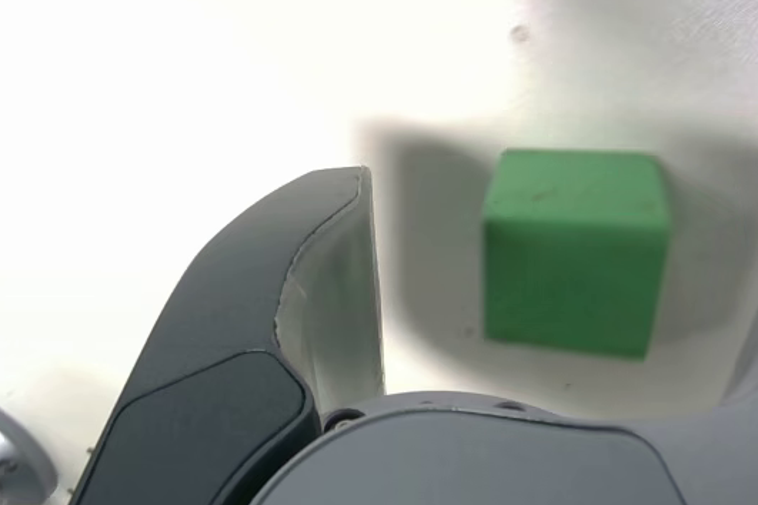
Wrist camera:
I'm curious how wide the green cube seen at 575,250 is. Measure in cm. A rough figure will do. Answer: 4
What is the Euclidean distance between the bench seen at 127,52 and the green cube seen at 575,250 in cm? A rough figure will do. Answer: 15
